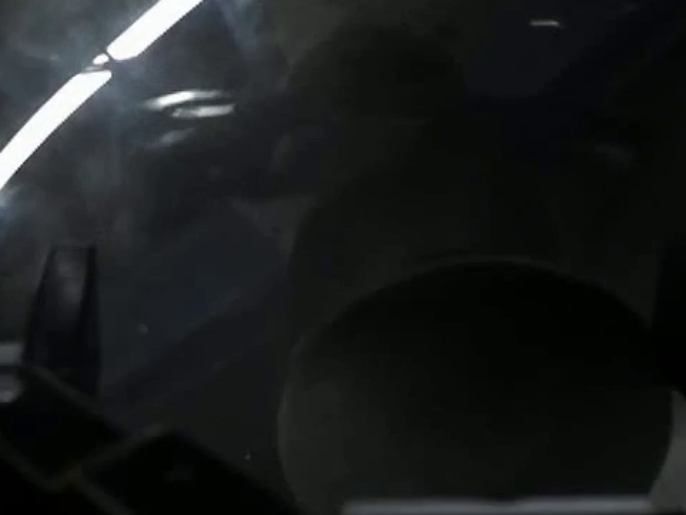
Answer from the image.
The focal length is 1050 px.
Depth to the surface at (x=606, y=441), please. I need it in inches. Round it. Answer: 7 inches.
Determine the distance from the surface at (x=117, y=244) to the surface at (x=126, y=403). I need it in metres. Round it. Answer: 0.04 metres.
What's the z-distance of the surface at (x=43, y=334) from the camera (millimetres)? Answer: 126 millimetres.
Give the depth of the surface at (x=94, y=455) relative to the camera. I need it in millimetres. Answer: 96 millimetres.
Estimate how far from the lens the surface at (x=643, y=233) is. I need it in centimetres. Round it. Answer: 26 centimetres.
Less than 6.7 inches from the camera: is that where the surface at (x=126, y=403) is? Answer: No.
